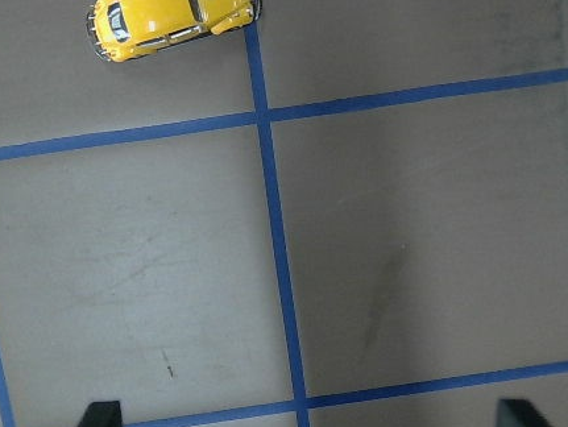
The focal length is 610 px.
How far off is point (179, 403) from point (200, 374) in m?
0.031

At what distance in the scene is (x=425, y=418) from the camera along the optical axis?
527 millimetres

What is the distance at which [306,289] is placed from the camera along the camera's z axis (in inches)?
19.63

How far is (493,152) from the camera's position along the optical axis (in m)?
0.484

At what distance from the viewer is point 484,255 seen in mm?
500

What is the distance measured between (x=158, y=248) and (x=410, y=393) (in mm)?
243

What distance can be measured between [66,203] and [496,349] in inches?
14.58

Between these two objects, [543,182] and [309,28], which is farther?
[543,182]

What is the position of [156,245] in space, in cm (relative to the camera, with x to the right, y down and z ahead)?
(-10.2, 2.6, 48.5)

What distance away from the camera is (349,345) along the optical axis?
0.510 metres

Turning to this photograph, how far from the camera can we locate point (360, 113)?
47.3 cm

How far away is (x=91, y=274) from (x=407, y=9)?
1.056 feet

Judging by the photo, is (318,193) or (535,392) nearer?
(318,193)

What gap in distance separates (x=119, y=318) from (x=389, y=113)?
0.888 ft

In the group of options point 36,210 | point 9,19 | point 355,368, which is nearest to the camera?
point 9,19

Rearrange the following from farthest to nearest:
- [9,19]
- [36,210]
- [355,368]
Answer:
[355,368] → [36,210] → [9,19]

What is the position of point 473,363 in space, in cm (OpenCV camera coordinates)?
(15.8, 12.5, 51.9)

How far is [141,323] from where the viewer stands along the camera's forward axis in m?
0.497

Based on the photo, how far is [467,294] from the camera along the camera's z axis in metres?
0.506

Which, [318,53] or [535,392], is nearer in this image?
[318,53]

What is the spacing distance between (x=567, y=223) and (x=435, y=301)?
0.123 metres

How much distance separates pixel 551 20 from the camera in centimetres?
46.5

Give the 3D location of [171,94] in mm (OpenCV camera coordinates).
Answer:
(-86, -92, 464)
